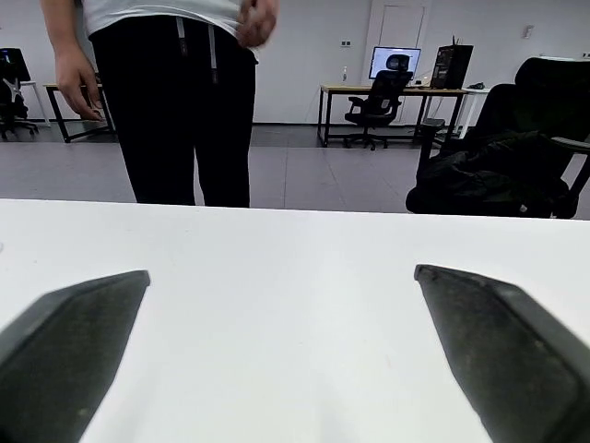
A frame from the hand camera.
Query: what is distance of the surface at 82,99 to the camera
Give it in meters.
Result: 0.541 meters
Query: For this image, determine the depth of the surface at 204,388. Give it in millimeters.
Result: 145 millimeters
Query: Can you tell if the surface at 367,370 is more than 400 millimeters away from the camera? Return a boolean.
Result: False
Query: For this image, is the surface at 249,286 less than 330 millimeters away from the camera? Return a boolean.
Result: True
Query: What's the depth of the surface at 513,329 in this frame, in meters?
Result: 0.059 meters
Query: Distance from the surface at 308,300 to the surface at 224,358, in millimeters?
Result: 69 millimeters
